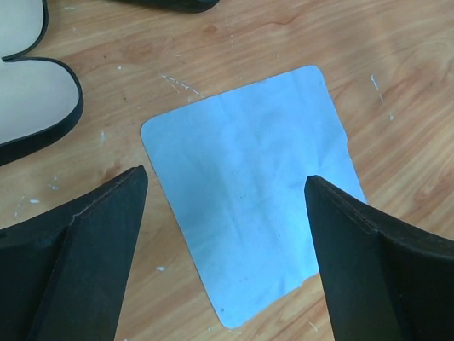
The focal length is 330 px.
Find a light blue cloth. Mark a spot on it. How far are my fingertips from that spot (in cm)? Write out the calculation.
Where the fingertips would meet: at (224, 181), depth ≈ 14.9 cm
Light blue cloth: at (234, 153), depth ≈ 21.1 cm
Forward = object depth - fingertip depth = 21.1 - 14.9 = 6.2 cm
Right of the fingertips ≈ 0.6 cm
Down from the fingertips ≈ -0.9 cm
Distance = √(forward² + right² + down²) = √(6.2² + 0.6² + (-0.9)²) = 6.3 cm
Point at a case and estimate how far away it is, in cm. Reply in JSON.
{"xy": [13, 104], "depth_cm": 15.8}
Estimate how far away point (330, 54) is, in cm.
25.3
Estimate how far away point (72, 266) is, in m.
0.082
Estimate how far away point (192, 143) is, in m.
0.200
